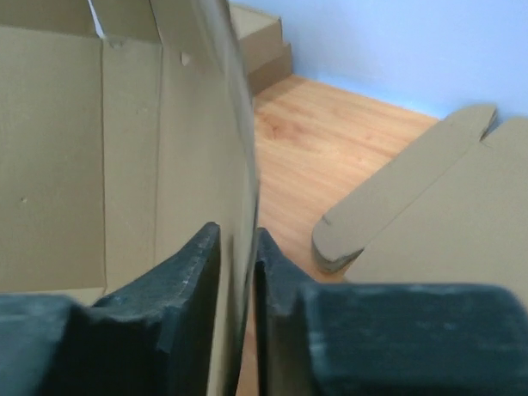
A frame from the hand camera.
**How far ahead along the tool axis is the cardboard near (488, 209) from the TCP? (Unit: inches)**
Approx. 6.6 inches

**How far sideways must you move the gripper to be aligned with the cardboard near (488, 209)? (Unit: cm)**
27.7 centimeters right

